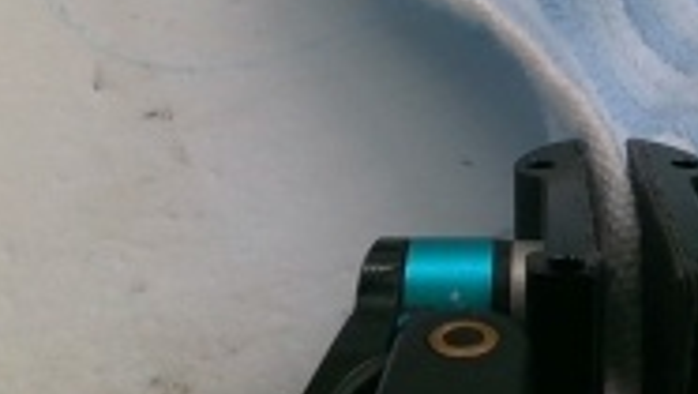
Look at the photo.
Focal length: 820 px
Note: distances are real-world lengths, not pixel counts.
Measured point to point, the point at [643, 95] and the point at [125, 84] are 3.9 in apart.
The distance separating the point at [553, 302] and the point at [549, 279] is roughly 0.1 in.
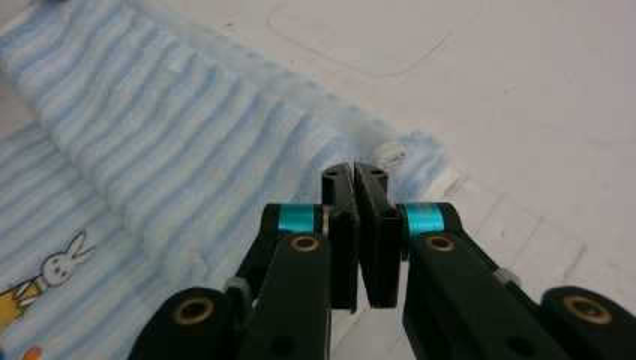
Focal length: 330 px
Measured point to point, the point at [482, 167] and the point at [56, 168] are 10.0 in apart.
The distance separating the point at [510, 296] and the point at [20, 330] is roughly 7.5 in.
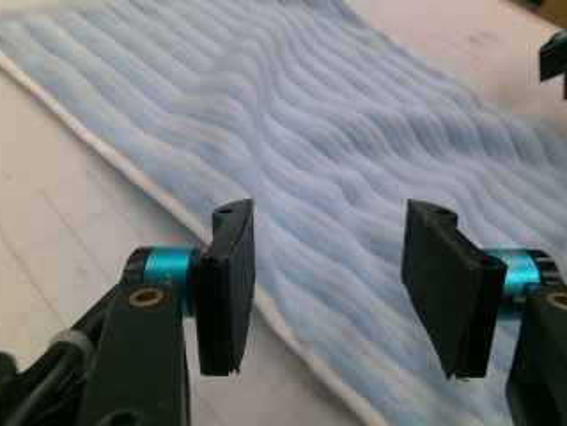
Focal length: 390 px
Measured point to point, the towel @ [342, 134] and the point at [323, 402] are 5.8 in apart.
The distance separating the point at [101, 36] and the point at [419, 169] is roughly 8.3 in.
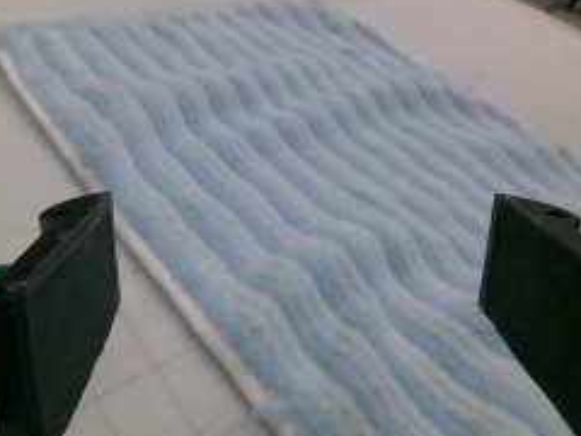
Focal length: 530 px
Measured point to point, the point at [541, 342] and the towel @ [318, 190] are 6.4 in apart.
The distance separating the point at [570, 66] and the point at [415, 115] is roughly 8.7 in.
